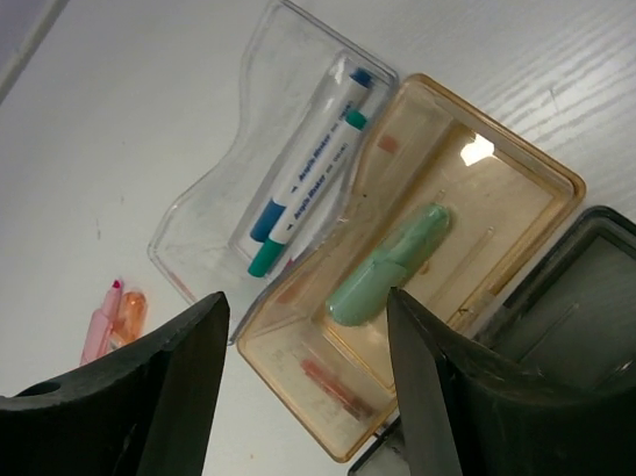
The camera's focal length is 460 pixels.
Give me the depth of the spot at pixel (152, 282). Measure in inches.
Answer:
14.3 inches.
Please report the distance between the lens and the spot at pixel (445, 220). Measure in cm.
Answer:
I'd say 23.6 centimeters.
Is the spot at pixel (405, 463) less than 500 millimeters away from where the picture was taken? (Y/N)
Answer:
Y
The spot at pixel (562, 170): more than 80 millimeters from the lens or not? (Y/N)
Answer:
Y
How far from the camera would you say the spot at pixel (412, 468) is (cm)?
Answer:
Somewhere near 10.9 centimeters.
